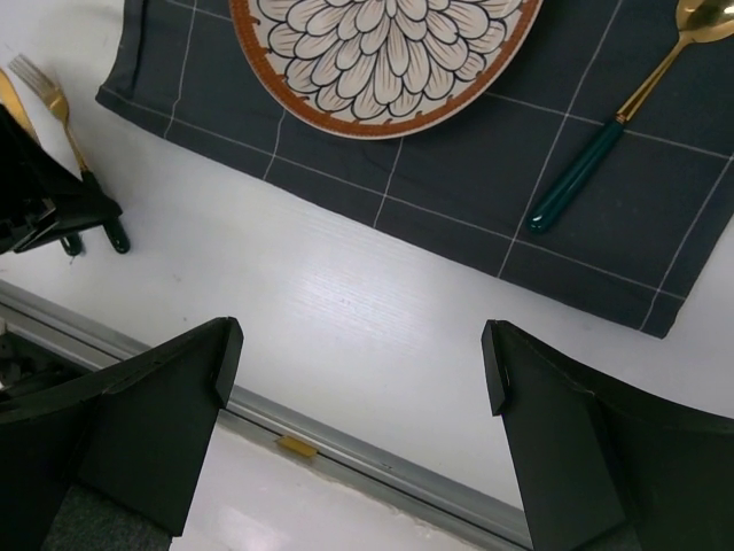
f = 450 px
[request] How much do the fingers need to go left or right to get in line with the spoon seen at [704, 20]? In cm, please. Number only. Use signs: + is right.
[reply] +18.7
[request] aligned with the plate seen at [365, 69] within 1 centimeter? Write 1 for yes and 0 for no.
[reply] 0
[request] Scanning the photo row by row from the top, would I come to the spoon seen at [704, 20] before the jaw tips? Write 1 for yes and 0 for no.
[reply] 1
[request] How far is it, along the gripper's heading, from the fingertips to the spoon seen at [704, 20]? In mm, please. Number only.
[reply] 188
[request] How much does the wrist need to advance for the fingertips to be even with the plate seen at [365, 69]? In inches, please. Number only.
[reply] 8.9
